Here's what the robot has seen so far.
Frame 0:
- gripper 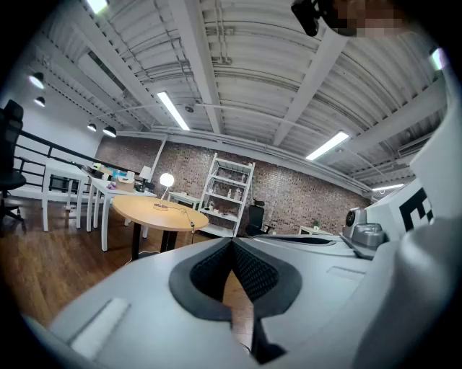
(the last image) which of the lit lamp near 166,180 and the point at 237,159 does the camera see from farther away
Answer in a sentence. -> The point at 237,159 is deeper.
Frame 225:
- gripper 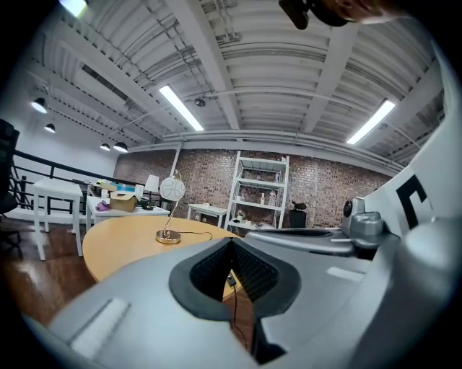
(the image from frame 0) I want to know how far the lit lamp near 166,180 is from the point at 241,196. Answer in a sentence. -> They're about 7.6 feet apart.
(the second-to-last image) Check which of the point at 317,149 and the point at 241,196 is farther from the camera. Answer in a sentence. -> I'd go with the point at 241,196.
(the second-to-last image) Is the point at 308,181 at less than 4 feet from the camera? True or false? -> false
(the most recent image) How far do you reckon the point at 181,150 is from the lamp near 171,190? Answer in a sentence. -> It's about 11.2 feet.
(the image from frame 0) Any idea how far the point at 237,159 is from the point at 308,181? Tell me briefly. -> Around 7.7 feet.
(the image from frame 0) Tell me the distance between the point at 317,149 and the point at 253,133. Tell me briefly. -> Around 5.7 feet.
